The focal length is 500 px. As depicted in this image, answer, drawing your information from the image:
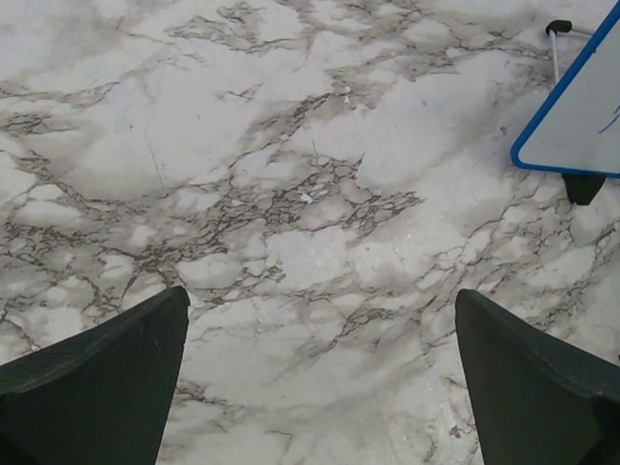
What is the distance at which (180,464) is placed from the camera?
0.974 feet

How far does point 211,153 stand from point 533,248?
10.33 inches

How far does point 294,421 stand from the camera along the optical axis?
317 mm

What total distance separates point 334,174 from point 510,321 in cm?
26.2

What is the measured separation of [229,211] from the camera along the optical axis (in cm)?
33.8

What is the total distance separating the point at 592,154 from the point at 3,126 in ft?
1.367

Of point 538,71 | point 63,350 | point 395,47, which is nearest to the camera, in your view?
point 63,350

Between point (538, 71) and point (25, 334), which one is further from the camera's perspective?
point (538, 71)

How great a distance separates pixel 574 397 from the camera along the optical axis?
71mm

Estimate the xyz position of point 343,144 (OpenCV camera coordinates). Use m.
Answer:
(0.025, -0.066, 0.369)

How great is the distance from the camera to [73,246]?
310 millimetres

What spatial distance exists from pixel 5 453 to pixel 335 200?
297mm

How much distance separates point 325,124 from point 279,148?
4.2 centimetres

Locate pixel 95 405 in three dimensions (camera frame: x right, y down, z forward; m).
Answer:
(-0.041, 0.033, 0.097)

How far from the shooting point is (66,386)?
8.7 centimetres

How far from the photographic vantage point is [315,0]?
0.390 metres

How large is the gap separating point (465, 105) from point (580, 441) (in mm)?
372

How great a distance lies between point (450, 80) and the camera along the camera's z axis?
0.405 metres

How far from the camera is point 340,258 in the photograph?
0.349 m

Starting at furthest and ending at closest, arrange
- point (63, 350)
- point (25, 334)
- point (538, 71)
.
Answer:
point (538, 71), point (25, 334), point (63, 350)

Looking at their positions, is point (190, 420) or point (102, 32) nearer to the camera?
point (190, 420)

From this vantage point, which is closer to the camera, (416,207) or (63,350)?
(63,350)

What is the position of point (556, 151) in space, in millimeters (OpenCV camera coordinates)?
(191, -63, 370)
